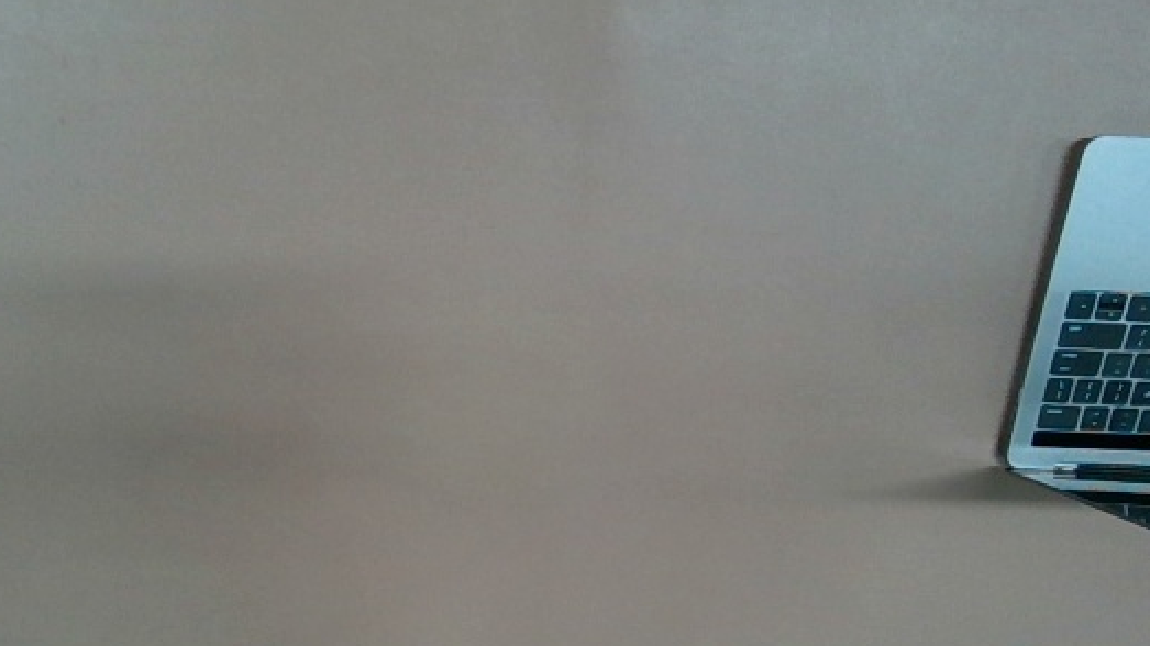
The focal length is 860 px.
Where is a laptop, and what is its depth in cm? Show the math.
Location: (1085, 433)
Endpoints: (1084, 143), (1084, 499)
Size in pixels = 499 - 143 = 356 px
Actual size ~ 23.2 cm
Distance from the camera = focal length * actual size / size in pixels = 860 * 23.2 / 356 = 56.0 cm
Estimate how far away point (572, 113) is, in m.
0.502
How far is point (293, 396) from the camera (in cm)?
55.8
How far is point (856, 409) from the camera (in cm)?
55.4
